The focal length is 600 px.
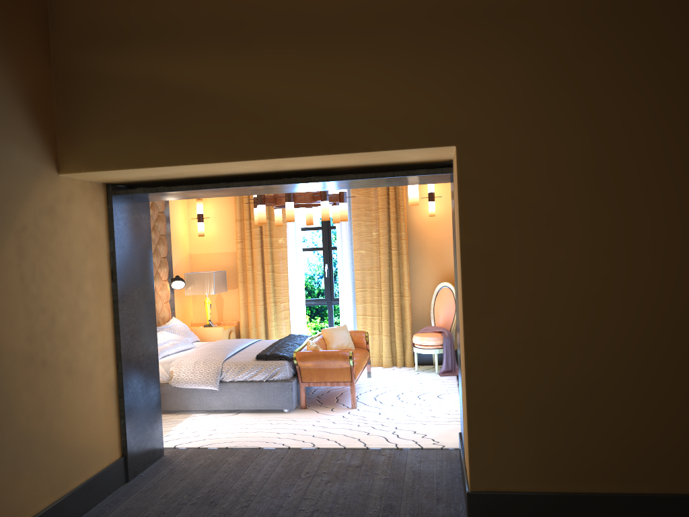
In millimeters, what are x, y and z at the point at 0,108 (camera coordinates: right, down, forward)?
(-1901, -900, 3296)

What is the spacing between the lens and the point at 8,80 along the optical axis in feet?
11.0

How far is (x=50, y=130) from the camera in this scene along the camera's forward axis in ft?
12.2

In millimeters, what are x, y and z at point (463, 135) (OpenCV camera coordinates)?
(679, -773, 3409)

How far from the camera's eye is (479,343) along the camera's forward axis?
3441 mm

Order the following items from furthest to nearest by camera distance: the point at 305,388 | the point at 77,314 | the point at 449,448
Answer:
the point at 305,388, the point at 449,448, the point at 77,314

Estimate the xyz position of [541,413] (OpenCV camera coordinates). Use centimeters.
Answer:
(112, 81, 341)

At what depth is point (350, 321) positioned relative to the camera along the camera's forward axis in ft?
27.1

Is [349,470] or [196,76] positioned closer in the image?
[196,76]

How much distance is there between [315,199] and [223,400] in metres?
2.29

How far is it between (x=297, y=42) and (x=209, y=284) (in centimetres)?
495

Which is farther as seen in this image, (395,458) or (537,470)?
(395,458)

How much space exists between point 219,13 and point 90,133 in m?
1.10

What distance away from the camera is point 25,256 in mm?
3452

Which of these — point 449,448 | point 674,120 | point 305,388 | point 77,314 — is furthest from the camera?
point 305,388

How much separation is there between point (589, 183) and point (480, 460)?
66.6 inches

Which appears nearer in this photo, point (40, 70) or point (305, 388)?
point (40, 70)

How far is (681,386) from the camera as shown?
329cm

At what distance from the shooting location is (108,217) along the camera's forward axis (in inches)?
171

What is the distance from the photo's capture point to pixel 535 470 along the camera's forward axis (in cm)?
342

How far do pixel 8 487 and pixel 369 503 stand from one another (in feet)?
6.90

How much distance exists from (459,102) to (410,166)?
0.84 meters

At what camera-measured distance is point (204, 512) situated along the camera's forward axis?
382cm
